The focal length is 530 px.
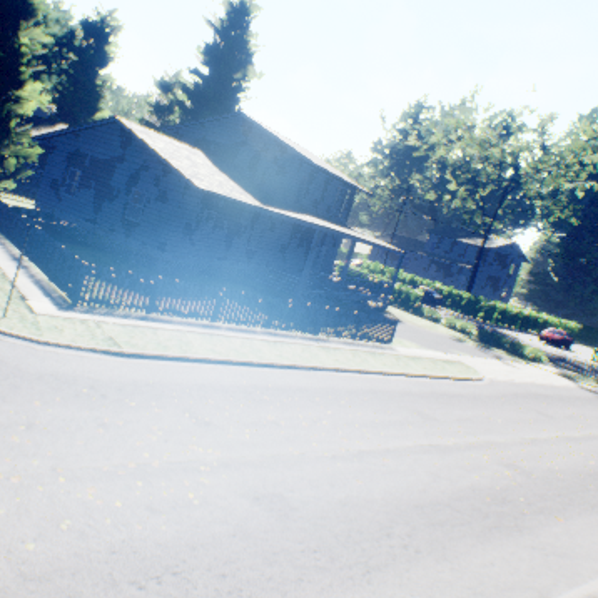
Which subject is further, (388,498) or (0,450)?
(388,498)

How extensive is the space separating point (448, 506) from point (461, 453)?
347 cm

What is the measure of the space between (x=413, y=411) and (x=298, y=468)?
693 cm

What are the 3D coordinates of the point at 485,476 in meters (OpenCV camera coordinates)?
(3.97, 3.79, 12.90)

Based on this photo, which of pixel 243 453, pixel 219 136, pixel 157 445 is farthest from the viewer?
pixel 219 136

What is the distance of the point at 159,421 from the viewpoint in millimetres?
9742

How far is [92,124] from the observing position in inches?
1025

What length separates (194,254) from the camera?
87.2 ft

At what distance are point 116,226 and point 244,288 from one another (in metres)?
7.52

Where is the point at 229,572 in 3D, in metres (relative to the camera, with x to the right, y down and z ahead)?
(-0.87, 3.14, 6.66)

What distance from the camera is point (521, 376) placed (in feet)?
95.4

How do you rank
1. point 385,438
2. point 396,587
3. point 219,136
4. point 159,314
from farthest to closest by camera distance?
1. point 219,136
2. point 159,314
3. point 385,438
4. point 396,587

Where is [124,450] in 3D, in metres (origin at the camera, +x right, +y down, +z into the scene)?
(-2.74, 2.29, 8.35)

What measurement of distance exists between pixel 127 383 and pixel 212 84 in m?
47.6

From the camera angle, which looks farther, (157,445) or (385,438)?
(385,438)

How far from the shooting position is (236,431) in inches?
414

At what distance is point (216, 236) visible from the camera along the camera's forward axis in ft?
90.8

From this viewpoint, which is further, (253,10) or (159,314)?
(253,10)

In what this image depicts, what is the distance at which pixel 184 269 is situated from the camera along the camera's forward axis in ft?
86.7

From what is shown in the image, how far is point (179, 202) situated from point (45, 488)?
18901 mm

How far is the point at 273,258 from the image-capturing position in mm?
33788

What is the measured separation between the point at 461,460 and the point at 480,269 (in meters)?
69.0

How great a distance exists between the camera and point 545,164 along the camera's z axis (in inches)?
2171
